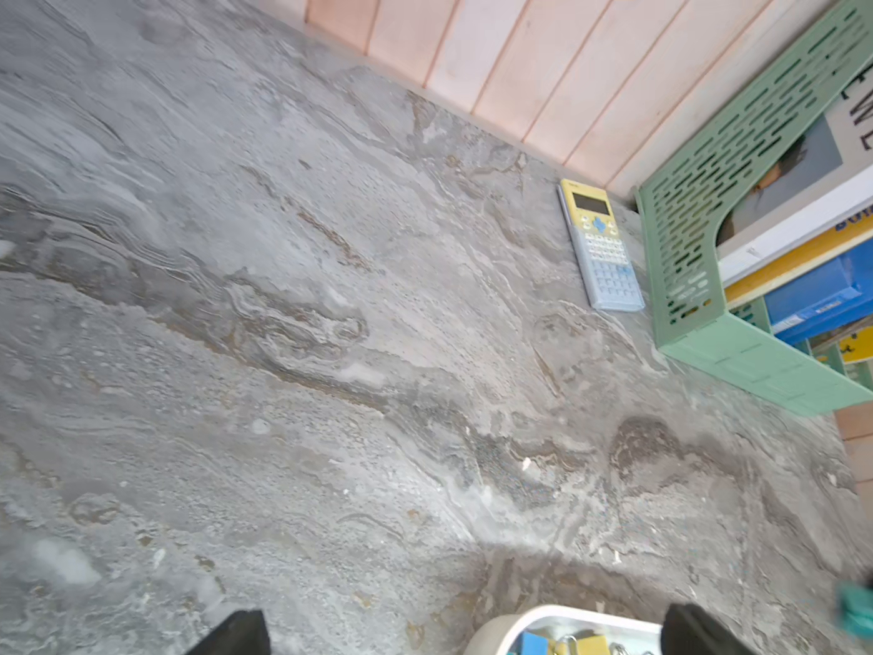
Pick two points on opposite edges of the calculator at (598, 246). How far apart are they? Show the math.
Physical size ≈ 16.1 cm
Opposite edges: (577, 182), (619, 310)
Size in pixels = √((619 - 577)² + (310 - 182)²) = 135 px
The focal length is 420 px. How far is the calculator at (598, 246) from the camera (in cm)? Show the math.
Distance = focal length · physical size / size in pixels = 420 · 16.1 / 135 = 50.1 cm
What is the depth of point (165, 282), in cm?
28.3
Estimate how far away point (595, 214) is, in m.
0.511
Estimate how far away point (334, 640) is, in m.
0.261
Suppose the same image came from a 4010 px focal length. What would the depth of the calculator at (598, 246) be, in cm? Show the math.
Distance = focal length · physical size / size in pixels = 4010 · 16.1 / 135 = 478.2 cm
